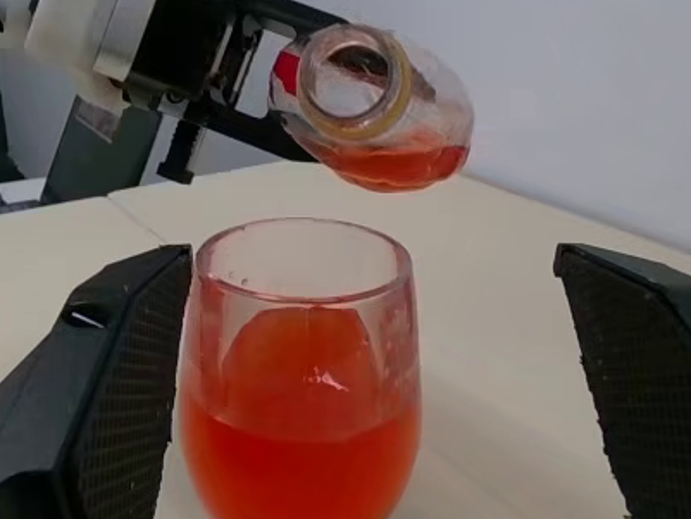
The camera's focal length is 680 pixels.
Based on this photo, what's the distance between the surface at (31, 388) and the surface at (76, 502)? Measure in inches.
0.5 inches

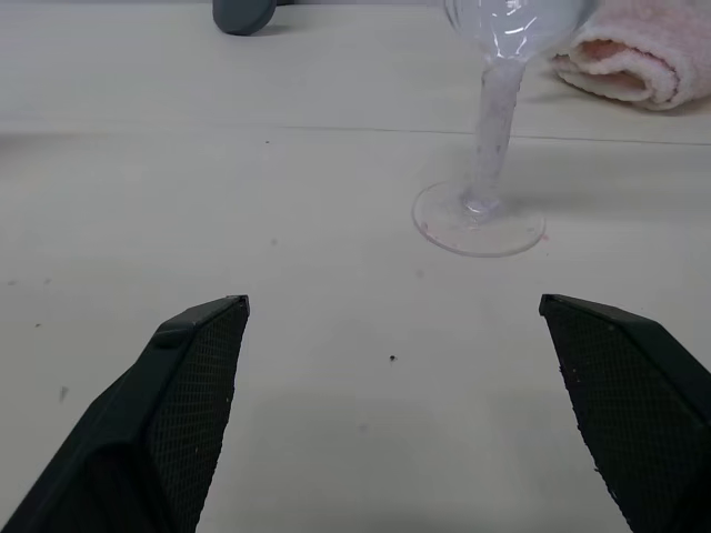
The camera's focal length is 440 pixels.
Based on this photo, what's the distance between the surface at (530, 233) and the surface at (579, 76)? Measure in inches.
7.7 inches

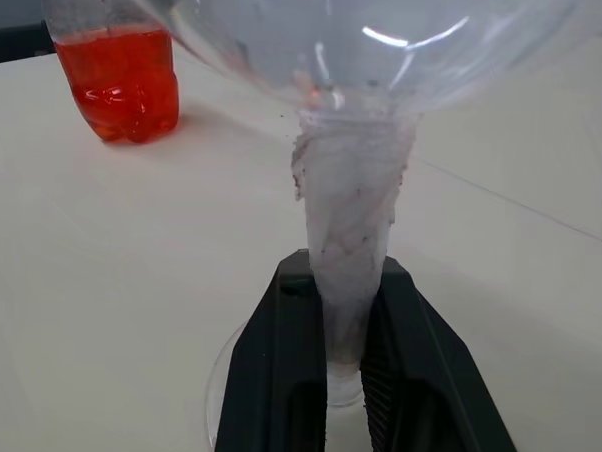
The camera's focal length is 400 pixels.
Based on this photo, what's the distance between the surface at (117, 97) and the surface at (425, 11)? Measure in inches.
9.1 inches

